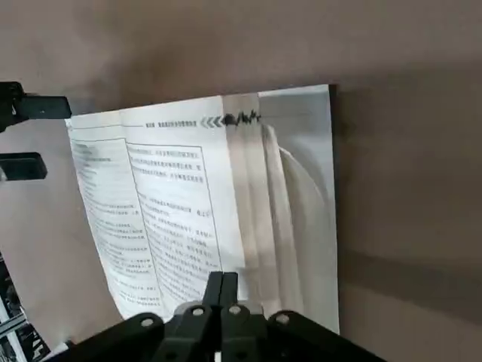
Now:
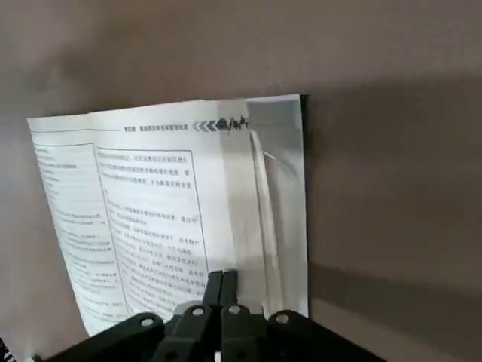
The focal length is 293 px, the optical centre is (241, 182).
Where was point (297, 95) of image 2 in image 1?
[325, 85]
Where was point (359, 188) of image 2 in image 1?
[391, 175]
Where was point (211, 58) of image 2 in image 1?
[236, 51]
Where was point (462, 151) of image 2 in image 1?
out of view
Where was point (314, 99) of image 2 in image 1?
[344, 89]
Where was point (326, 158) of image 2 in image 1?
[357, 147]
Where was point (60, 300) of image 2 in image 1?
[91, 289]
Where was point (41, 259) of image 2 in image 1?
[70, 251]
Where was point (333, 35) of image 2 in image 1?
[363, 22]
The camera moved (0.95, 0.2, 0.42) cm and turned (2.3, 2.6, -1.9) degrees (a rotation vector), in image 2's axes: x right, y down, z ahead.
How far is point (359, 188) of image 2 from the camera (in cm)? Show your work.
Same point in image 1: (391, 175)
Lens distortion: small
With the camera's turn undone = (391, 175) rotated by (-2.3, -2.6, 1.9) degrees = (375, 191)
Disparity in x = 375 - 359 = 16 px
Pixels from centre = 375 - 241 = 134 px
Depth = (focal length · move right - pixels from centre · move ahead) / disparity = (293 · 0.95 - 134 · 0.42) / 16 = (278.35 - 56.28) / 16 = 222.07 / 16 = 13.9 cm
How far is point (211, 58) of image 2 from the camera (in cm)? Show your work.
Same point in image 1: (236, 51)
Lens distortion: small
With the camera's turn undone = (236, 51) rotated by (-2.3, -2.6, 1.9) degrees = (227, 64)
Disparity in x = 227 - 211 = 16 px
Pixels from centre = 227 - 241 = -14 px
Depth = (focal length · move right - pixels from centre · move ahead) / disparity = (293 · 0.95 - (-14) · 0.42) / 16 = (278.35 - (-5.88)) / 16 = 284.23 / 16 = 17.8 cm
